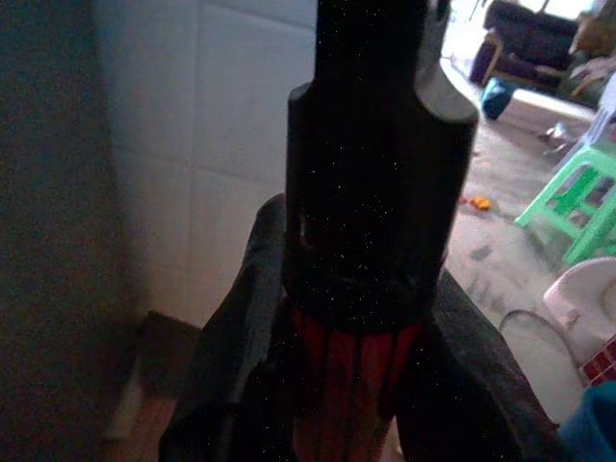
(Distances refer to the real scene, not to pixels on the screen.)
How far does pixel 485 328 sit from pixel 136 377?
78.7cm

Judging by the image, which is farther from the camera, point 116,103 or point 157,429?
point 157,429

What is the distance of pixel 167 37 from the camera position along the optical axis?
1.525 feet

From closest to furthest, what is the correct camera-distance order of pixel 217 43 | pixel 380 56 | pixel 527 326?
1. pixel 380 56
2. pixel 217 43
3. pixel 527 326

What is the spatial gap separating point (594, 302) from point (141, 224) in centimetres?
126.9

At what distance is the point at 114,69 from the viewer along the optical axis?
1.628 feet

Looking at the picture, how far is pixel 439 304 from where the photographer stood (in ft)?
0.219

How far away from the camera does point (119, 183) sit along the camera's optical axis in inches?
23.47

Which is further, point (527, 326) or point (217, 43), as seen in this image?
point (527, 326)

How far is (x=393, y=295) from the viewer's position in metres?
0.058

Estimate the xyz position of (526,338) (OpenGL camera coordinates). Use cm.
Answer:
(60.8, -30.1, -110.6)

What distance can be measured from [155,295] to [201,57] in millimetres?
469

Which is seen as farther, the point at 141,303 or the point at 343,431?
the point at 141,303

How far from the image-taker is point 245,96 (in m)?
0.493

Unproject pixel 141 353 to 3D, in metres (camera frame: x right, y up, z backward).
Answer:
(-0.322, -0.231, -0.743)

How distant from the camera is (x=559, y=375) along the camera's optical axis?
3.372ft

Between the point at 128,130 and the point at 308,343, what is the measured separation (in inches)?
22.27

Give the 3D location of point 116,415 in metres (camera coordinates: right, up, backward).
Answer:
(-0.335, -0.317, -0.677)

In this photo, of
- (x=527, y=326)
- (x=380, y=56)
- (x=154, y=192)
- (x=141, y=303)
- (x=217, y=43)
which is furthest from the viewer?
(x=527, y=326)

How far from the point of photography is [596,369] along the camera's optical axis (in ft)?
3.306

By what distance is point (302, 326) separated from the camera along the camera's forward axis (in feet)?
0.205

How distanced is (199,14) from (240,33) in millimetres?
50
